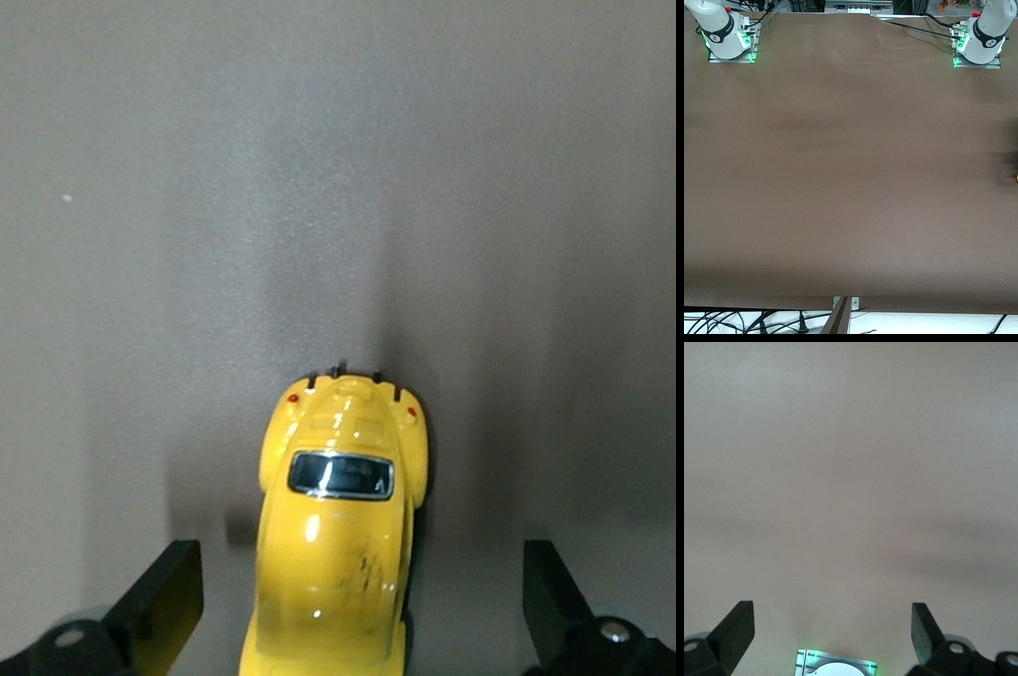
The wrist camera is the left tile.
What is the Euclidean distance from the gripper fingertips to the yellow beetle car at column 335, row 541, in centimetres? Reply in plain English.
The fingertips are 3.7 cm from the yellow beetle car at column 335, row 541.

